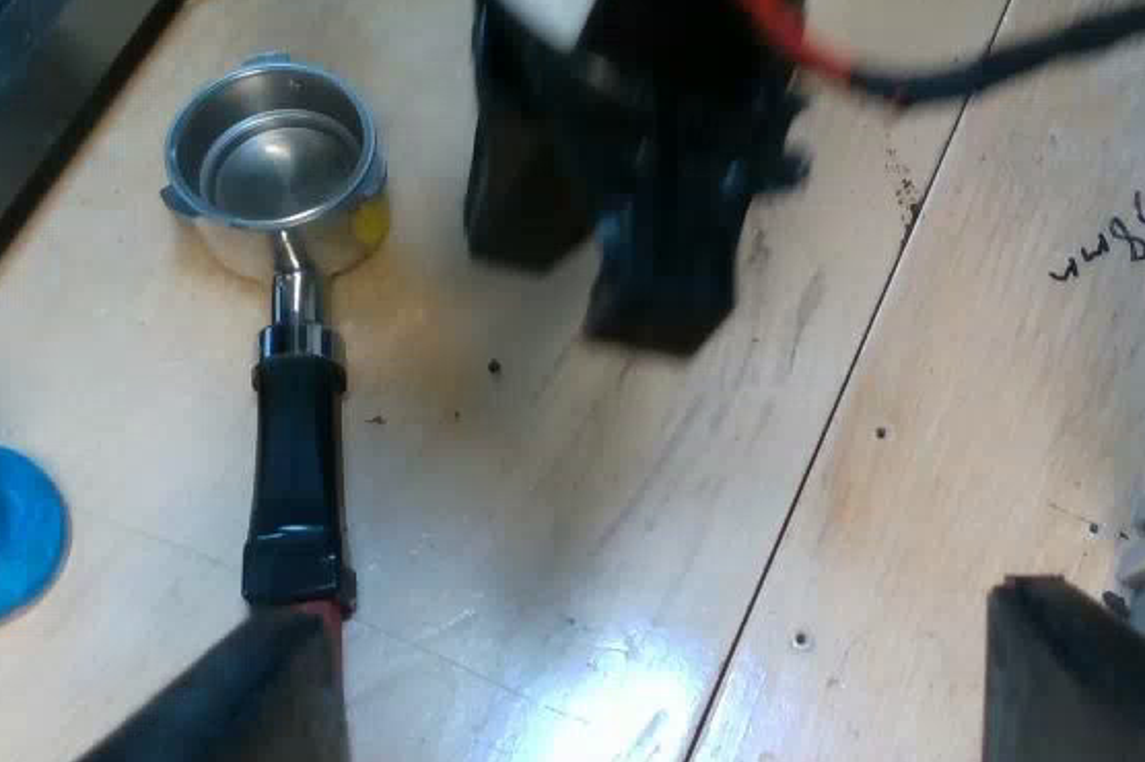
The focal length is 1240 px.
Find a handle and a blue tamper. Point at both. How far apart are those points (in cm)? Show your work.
Handle: at (297, 478), depth ~ 33.5 cm
Blue tamper: at (3, 530), depth ~ 33.1 cm
Offset in the image plane ~ 7.7 cm
Depth offset = 33.5 - 33.1 = 0.4 cm
Straight-line distance = sqrt(offset in the image plane**2 + depth offset**2) = sqrt(7.7**2 + 0.4**2) = 7.7 cm
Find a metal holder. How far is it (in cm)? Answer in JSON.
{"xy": [281, 157], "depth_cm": 37.9}
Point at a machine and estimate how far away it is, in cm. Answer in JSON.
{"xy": [54, 25], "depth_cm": 35.2}
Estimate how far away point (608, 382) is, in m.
0.383
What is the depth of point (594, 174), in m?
0.212
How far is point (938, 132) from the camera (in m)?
0.427
